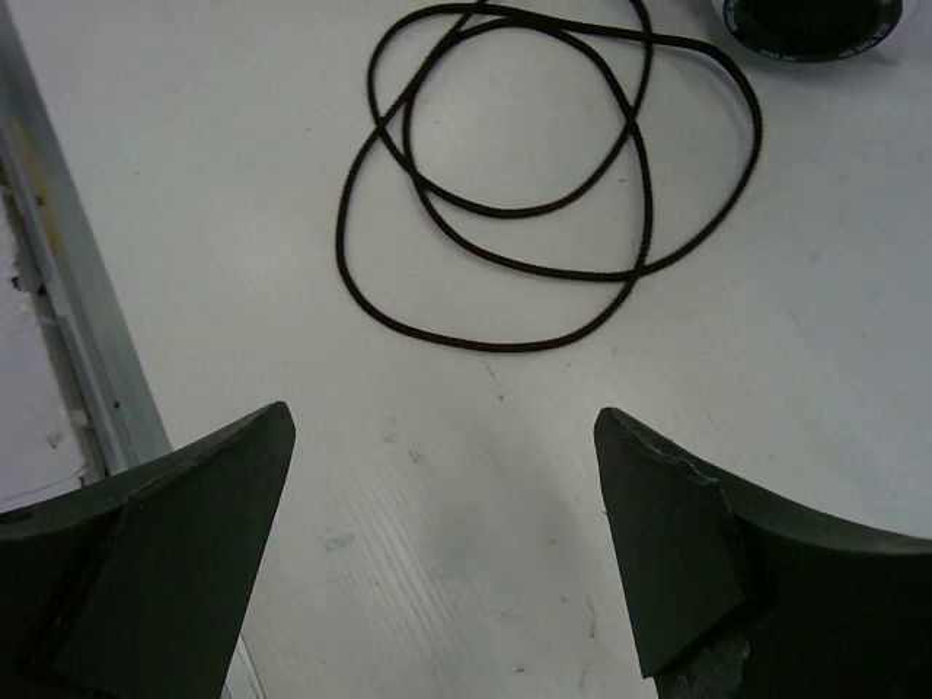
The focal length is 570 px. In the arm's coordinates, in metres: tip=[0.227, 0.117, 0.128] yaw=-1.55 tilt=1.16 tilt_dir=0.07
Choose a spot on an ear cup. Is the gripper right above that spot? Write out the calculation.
Ear cup: at (803, 22)
Where the gripper would land: (478, 462)
Gap right in the picture ≈ 0.159 m
Gap up in the picture ≈ 0.207 m
Picture right, in the arm's axes = (cos(yaw), sin(yaw)) = (cos(-1.55), sin(-1.55)) = (0.021, -1.000)
Picture up, in the arm's axes = (-sin(yaw), cos(yaw)) = (1.000, 0.021)
Move = gap right × picture right + gap up × picture up = 0.159 × (0.021, -1.000) + 0.207 × (1.000, 0.021) = (0.210, -0.155) m
Target = tip + move = (0.227, 0.117) + (0.210, -0.155) = (0.437, -0.038) m
Distance to move = √(0.210² + (-0.155)²) = 0.261 m
Lined up (within 0.02 m)? 0.261 ≥ 0.02, so no
